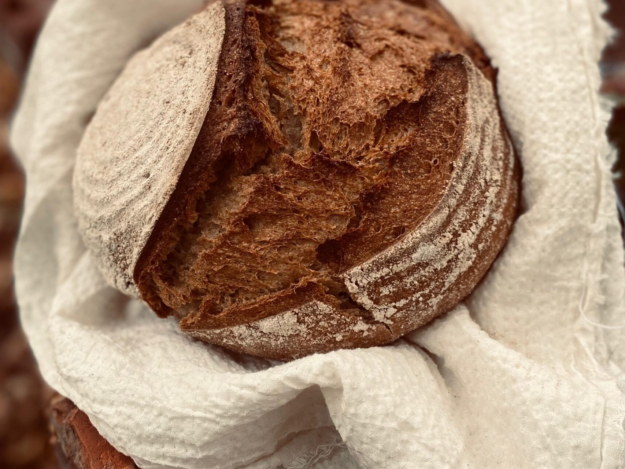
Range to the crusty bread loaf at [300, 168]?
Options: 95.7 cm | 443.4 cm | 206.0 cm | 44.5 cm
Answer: 44.5 cm
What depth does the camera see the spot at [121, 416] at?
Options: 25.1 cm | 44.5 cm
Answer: 44.5 cm
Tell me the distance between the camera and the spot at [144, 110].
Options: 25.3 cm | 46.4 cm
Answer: 46.4 cm
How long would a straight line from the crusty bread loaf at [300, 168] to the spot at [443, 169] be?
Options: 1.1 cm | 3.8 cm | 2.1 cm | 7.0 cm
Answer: 7.0 cm
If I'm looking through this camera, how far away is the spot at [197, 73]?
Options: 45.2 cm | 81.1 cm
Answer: 45.2 cm
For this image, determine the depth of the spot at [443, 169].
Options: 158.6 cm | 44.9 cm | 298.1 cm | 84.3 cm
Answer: 44.9 cm
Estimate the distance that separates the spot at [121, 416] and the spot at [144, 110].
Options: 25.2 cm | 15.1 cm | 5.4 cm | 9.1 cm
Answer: 15.1 cm
